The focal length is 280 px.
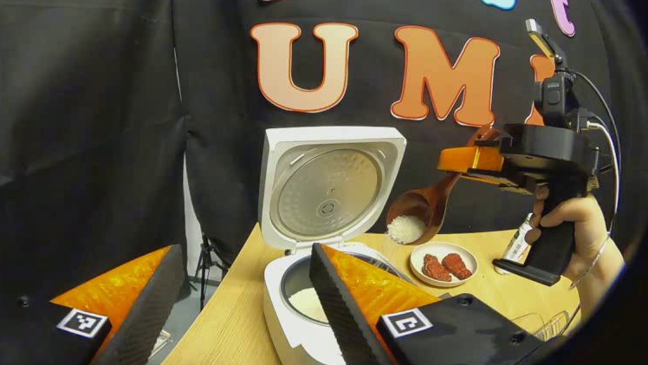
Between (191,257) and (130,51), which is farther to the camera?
(191,257)

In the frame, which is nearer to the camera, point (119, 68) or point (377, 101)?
point (119, 68)

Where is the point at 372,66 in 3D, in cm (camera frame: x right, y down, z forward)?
(16.2, -37.8, 75.2)

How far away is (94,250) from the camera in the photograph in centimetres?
51.4

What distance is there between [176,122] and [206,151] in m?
0.164

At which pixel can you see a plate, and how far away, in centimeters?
(443, 265), 69.8 centimeters

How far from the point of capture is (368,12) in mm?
681

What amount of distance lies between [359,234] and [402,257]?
0.950 feet

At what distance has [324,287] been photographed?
135 mm

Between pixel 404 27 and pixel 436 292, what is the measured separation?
2.696 feet

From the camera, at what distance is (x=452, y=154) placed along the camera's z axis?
288mm

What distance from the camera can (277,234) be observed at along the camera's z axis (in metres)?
0.462

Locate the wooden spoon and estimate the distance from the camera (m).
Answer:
(420, 210), 0.336 m

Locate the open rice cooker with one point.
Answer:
(307,321)

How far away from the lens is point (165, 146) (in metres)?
0.770

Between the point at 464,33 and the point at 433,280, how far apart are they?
2.608 feet

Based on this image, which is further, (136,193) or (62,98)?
(136,193)

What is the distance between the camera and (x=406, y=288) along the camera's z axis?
0.113 metres

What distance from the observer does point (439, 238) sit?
0.854 meters

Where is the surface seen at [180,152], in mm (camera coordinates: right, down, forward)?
(-495, -110, 860)
